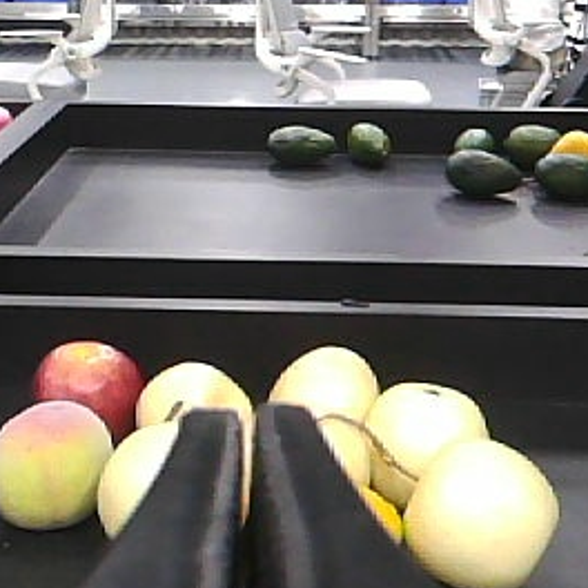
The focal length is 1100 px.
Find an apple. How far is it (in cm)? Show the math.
Location: (50, 453)
Edge pixels: (27, 526), (65, 401)
Size in pixels = sqrt((65 - 27)^2 + (526 - 401)^2) = 131 px
Real size: about 7.8 cm
Depth = focal length * real size / size in pixels = 1100 * 7.8 / 131 = 65.5 cm
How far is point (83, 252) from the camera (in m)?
0.951
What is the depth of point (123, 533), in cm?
9.0
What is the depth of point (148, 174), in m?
1.483
